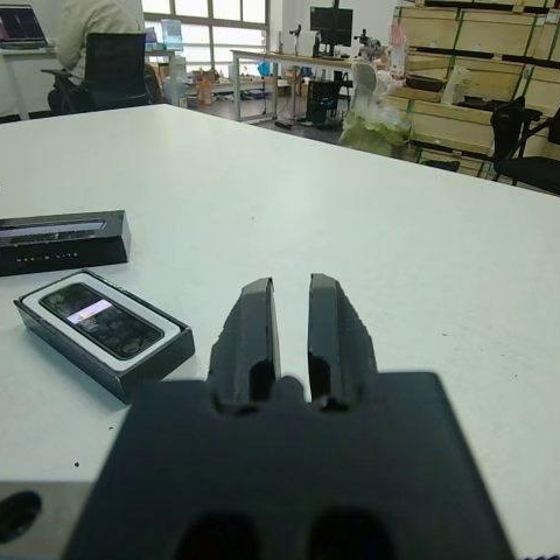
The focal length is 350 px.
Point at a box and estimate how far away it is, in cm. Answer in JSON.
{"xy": [119, 373], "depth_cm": 17.5}
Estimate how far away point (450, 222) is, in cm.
41.9
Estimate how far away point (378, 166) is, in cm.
60.9
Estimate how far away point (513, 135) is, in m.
1.947
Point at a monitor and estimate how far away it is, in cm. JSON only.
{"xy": [13, 23], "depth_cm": 210.7}
